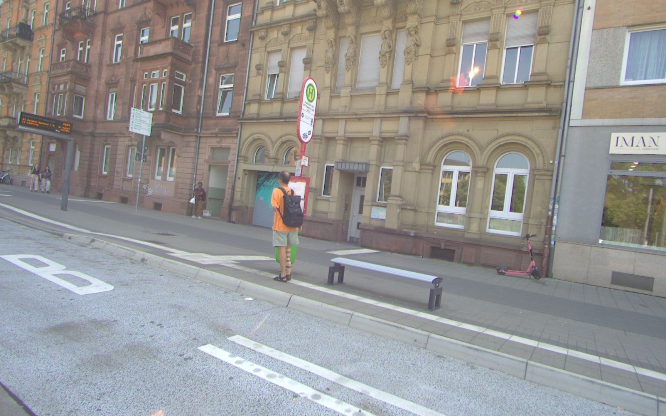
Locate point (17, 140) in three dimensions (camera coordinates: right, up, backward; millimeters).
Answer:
(-27005, 5536, -33728)

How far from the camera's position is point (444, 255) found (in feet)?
42.9

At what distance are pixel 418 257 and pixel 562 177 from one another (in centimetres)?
495

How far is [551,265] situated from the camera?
35.7 feet

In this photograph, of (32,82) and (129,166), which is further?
(32,82)

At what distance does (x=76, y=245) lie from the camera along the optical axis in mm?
8203

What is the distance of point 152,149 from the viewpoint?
2210 centimetres

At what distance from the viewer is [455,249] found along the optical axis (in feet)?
41.0

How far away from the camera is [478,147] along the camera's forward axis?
40.6 feet

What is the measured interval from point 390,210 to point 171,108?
13.2m

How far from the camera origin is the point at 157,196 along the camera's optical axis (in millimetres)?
21479

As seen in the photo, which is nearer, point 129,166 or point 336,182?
point 336,182

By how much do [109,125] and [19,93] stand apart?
51.2ft

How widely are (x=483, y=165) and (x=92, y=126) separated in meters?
25.5

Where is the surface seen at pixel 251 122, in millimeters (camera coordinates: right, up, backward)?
(-3785, 3839, -17997)

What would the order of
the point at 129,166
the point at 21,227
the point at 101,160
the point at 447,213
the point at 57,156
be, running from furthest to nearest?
1. the point at 57,156
2. the point at 101,160
3. the point at 129,166
4. the point at 447,213
5. the point at 21,227

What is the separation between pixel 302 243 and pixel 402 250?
7478 mm

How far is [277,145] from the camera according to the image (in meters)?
17.2

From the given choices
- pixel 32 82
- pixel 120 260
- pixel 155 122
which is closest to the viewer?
pixel 120 260

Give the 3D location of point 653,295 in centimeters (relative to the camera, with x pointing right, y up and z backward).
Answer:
(832, -218, -956)

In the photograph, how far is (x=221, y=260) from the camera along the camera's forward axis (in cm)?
759

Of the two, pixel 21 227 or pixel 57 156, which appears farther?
pixel 57 156

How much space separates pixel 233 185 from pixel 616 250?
1517 cm
